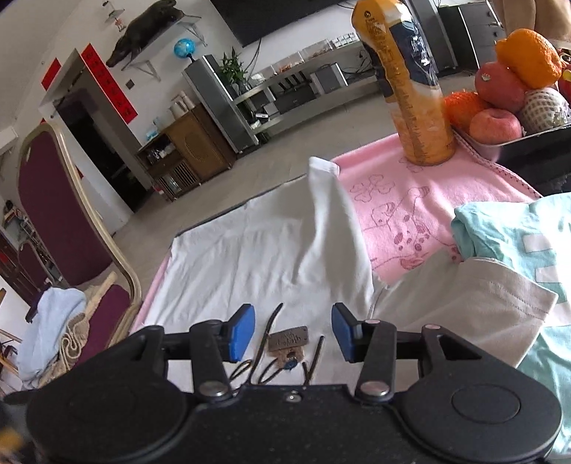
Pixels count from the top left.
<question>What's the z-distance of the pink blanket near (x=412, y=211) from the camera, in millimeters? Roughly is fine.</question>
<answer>Approximately 313 mm.</answer>
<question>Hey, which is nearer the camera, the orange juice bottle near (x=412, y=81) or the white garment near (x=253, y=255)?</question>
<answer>Going with the orange juice bottle.</answer>
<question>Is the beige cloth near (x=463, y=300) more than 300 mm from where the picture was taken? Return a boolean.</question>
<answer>false</answer>
